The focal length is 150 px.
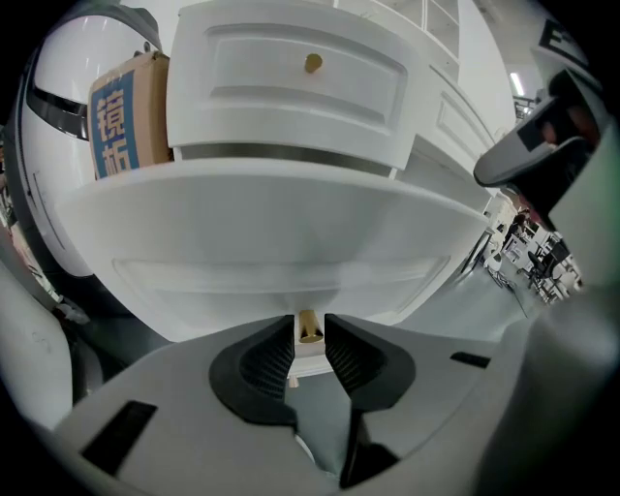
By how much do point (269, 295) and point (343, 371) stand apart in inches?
2.76

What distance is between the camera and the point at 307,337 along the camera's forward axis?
9.9 centimetres

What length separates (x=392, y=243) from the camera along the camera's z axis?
9.2 centimetres

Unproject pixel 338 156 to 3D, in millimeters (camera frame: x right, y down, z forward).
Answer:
(45, -143, 207)

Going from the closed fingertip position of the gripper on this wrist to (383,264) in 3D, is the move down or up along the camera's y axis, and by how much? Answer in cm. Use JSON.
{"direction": "up", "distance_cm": 4.0}

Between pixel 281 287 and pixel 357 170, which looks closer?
pixel 281 287

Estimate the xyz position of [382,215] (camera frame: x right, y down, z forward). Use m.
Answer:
(0.042, -0.018, 0.079)

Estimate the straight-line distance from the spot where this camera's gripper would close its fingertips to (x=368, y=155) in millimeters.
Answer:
233

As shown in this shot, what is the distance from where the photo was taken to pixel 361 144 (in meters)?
0.19

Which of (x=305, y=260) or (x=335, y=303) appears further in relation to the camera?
(x=335, y=303)

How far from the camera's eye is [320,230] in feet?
0.26

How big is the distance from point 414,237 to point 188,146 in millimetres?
296

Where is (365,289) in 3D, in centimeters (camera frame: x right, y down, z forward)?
(4.4, 3.3, 10.9)

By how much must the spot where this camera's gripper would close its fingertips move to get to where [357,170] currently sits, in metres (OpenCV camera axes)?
(0.073, -0.184, 0.115)

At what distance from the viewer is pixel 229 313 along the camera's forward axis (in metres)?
0.10

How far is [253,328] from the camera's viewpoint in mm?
72

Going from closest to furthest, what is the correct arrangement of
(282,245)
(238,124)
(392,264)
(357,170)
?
(282,245), (392,264), (238,124), (357,170)

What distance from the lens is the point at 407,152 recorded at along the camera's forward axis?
0.662 ft

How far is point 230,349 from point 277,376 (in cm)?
4.2

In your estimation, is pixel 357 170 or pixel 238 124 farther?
pixel 357 170

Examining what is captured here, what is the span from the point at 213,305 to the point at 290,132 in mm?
215

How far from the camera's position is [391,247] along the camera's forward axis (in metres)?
0.09

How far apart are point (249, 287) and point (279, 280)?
22 mm

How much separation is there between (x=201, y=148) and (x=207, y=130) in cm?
3.5

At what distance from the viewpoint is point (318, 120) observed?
0.16 meters

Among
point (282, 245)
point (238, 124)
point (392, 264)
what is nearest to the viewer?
point (282, 245)

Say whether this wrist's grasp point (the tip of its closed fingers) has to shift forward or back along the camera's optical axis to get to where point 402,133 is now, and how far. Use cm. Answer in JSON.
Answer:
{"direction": "forward", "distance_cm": 7.0}
